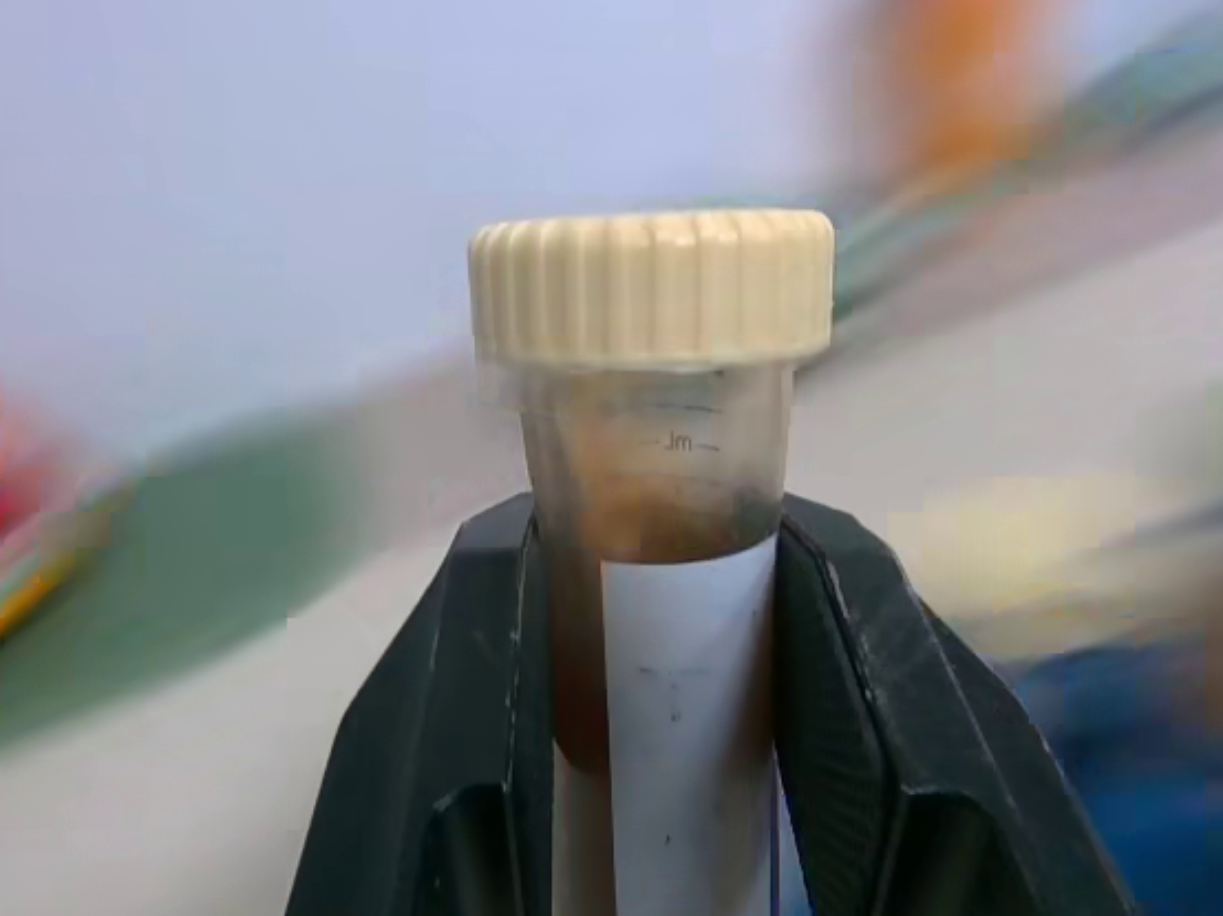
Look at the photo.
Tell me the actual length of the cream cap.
~3.2 centimeters
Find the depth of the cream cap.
~7.0 centimeters
